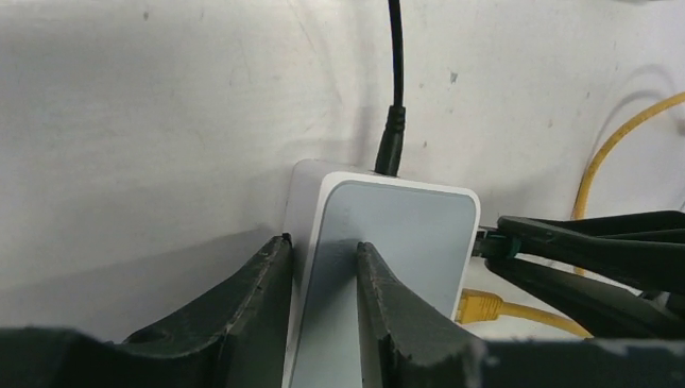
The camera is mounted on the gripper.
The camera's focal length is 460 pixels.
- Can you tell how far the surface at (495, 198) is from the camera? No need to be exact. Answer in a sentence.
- The surface at (495, 198) sits 241mm from the camera.
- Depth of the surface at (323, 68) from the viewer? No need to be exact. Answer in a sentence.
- From where the picture was taken, the surface at (323, 68) is about 153mm away.
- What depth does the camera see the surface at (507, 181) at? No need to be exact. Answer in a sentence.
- Measured from the camera, the surface at (507, 181) is 245mm away.
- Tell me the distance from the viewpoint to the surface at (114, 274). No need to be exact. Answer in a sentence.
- The surface at (114, 274) appears at a camera distance of 126mm.
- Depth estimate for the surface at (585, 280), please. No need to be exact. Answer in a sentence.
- The z-distance from the camera to the surface at (585, 280) is 187mm.
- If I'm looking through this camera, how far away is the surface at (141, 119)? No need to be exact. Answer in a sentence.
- The surface at (141, 119) is at a depth of 120mm.
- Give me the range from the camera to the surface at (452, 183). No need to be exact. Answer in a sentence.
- In camera coordinates, the surface at (452, 183) has a depth of 214mm.
